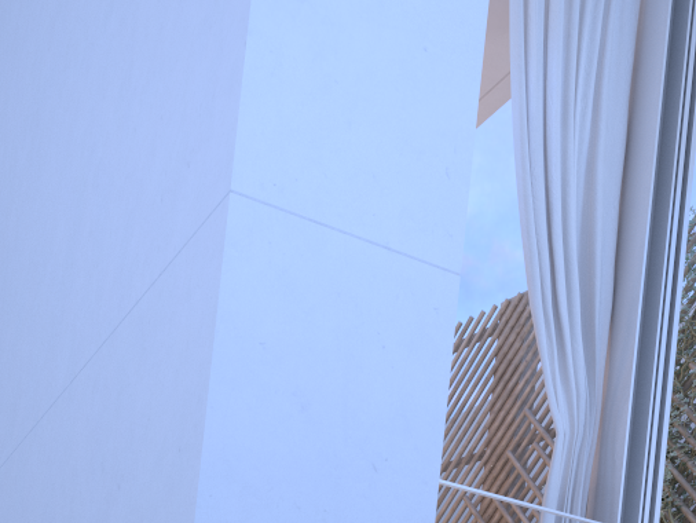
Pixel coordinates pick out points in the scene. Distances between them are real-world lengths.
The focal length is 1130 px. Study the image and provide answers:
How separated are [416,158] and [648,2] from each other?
3387mm

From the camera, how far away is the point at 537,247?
3.70m

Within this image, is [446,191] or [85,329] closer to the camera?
[446,191]

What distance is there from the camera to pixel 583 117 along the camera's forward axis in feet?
13.0

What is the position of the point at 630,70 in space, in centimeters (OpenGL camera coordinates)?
(86, 52, -408)

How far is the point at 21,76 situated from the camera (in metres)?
2.04

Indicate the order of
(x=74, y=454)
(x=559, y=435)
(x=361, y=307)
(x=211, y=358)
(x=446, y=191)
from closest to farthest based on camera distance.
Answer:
(x=211, y=358), (x=361, y=307), (x=446, y=191), (x=74, y=454), (x=559, y=435)

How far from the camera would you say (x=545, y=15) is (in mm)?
4018

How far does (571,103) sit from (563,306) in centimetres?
60

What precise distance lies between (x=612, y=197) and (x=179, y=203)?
9.97 ft

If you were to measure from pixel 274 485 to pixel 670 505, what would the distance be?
5.09 m

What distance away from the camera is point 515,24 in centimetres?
391

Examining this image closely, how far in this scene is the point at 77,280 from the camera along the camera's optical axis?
4.34ft

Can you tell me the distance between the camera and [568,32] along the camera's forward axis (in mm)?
4010

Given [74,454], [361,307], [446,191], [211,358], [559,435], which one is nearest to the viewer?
[211,358]

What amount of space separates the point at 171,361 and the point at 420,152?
24cm

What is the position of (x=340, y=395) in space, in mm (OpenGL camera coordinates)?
(-5, -89, -870)

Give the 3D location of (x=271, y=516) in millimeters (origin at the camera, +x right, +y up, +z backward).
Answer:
(-54, -165, -811)

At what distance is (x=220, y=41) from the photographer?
996 mm

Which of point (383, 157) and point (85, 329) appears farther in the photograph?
point (85, 329)

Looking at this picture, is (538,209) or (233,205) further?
(538,209)

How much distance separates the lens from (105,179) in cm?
129

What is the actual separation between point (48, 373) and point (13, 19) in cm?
104
